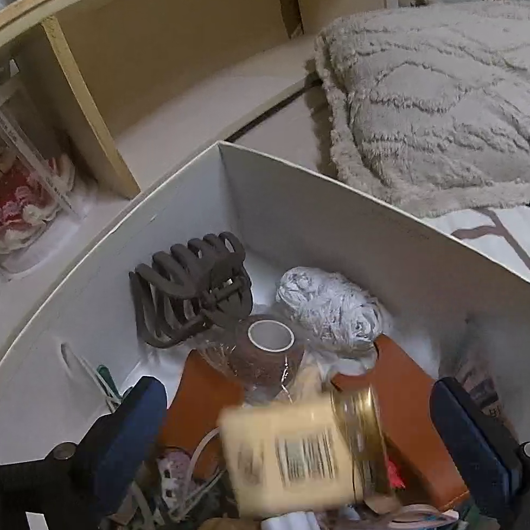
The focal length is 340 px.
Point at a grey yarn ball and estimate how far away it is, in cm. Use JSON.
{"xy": [329, 310], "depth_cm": 21.7}
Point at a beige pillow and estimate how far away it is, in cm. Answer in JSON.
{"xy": [486, 103], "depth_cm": 28.2}
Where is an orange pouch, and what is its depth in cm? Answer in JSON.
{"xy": [410, 402], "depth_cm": 17.0}
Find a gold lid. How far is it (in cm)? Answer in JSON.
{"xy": [367, 445], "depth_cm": 13.7}
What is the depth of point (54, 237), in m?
0.338
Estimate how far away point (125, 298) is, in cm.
19.4
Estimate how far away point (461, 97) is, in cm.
28.4
